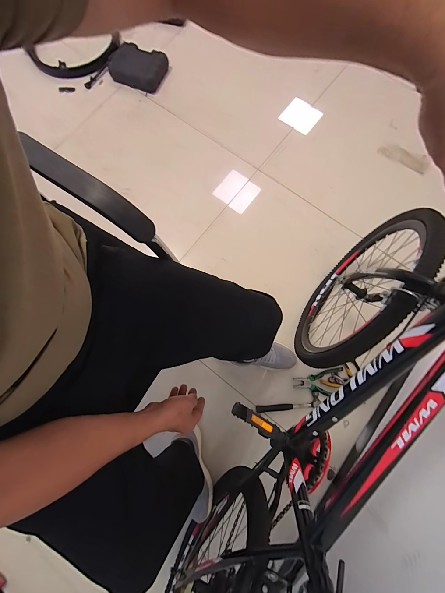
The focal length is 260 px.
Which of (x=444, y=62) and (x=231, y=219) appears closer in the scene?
(x=444, y=62)

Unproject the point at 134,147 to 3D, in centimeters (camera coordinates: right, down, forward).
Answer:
(-41.5, -69.9, 123.0)

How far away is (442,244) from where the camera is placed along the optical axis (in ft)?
1.930

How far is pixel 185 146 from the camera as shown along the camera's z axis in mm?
1187

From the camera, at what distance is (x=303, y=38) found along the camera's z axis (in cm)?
22.1

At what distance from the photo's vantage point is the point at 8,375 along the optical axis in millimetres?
298

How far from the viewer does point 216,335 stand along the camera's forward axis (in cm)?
54.3

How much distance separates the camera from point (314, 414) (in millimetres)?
562

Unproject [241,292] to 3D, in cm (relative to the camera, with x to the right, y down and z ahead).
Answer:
(3.9, -0.8, 53.0)

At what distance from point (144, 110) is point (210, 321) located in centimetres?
123.5

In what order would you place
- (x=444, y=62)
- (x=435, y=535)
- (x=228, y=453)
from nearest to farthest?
(x=444, y=62)
(x=435, y=535)
(x=228, y=453)

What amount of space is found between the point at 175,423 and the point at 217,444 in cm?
49.8

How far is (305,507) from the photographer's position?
0.455 metres

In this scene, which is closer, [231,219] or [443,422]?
[443,422]

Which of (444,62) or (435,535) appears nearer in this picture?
(444,62)

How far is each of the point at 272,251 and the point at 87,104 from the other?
3.700ft

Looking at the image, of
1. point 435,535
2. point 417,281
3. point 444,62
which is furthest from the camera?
point 435,535

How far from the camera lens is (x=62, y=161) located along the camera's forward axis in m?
0.417

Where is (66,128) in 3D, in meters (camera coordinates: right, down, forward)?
(-0.733, -0.788, 1.232)

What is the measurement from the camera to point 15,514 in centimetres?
30.4

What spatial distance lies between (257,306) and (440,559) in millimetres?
731

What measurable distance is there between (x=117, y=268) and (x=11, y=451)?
0.316m

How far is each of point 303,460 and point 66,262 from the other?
25.67 inches
